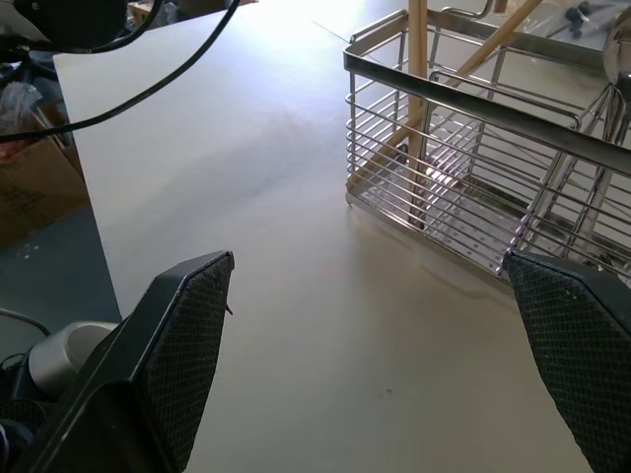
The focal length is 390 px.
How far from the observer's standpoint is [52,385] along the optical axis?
373mm

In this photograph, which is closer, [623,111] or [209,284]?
[209,284]

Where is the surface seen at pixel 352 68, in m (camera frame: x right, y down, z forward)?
(0.026, -0.105, 0.243)

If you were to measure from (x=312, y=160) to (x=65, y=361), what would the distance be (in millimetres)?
314

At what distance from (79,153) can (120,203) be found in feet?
0.349

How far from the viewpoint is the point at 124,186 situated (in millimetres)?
380

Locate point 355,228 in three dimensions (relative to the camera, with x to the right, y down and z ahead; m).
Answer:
(0.038, -0.007, 0.331)

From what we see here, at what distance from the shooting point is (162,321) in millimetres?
65

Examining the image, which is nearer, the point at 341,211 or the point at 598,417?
the point at 598,417

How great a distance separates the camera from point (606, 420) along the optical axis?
6.6 cm

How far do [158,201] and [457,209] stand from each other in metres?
0.271

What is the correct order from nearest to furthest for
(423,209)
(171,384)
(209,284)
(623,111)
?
(171,384)
(209,284)
(623,111)
(423,209)

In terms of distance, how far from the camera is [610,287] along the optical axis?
2.85 inches

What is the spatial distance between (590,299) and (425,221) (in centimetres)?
25.5

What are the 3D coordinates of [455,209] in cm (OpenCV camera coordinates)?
(12.2, -2.3, 32.8)

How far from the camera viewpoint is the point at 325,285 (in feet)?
0.965

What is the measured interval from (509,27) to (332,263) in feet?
0.635

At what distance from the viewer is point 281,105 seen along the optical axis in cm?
46.8

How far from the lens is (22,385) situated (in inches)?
14.71

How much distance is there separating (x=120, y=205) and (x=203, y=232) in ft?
0.307

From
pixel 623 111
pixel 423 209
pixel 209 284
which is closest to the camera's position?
pixel 209 284

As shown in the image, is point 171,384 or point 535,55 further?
point 535,55

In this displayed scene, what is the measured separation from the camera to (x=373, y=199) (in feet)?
1.116
